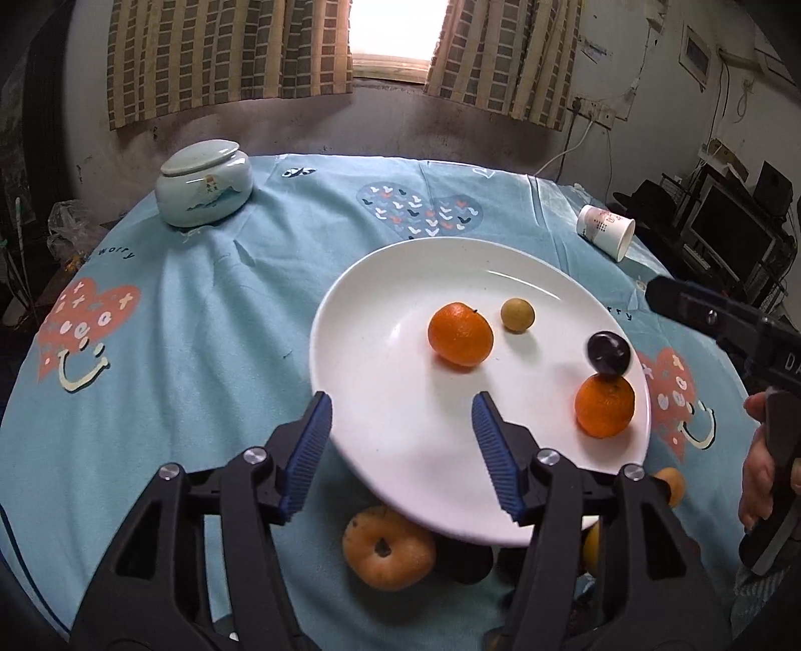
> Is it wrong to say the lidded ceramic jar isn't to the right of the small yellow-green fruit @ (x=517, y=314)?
no
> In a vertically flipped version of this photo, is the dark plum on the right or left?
right
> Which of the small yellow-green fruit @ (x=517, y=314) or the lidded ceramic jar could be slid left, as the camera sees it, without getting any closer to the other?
the lidded ceramic jar
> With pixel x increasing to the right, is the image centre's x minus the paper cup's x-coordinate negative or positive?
negative
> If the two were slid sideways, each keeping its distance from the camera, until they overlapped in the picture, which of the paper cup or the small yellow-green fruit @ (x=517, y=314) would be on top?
the small yellow-green fruit
